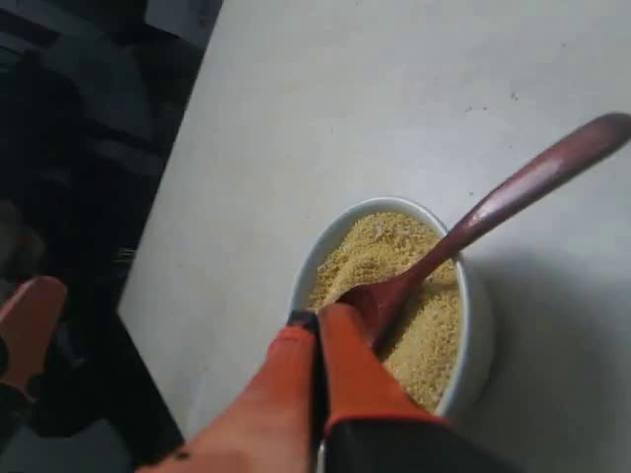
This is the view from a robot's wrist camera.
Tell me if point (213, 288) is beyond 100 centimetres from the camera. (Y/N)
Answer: N
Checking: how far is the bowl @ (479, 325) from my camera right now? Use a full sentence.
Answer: The photo places the bowl @ (479, 325) at a depth of 19.5 centimetres.
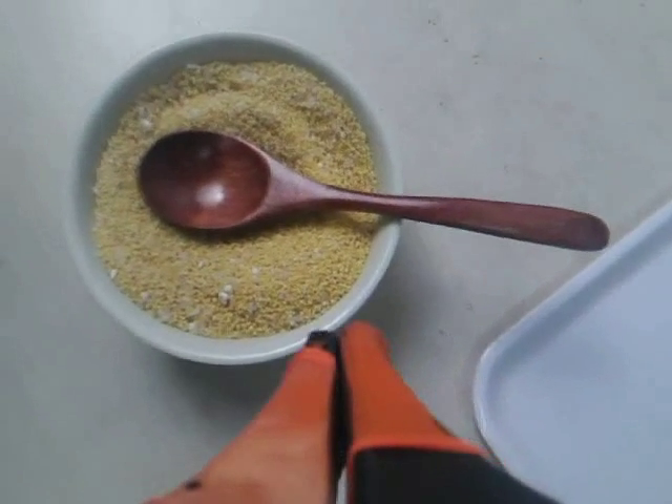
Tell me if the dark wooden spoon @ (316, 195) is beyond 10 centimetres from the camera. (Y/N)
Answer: Y
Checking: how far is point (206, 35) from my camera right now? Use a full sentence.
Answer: The photo places point (206, 35) at a depth of 20.4 centimetres.
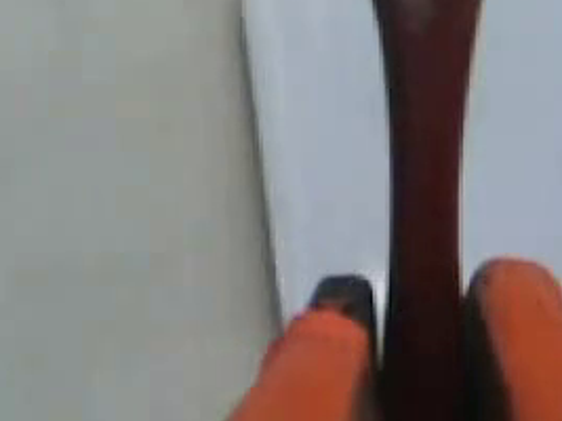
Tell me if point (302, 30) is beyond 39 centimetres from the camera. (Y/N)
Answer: N
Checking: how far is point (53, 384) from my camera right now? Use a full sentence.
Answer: The photo places point (53, 384) at a depth of 24.1 centimetres.
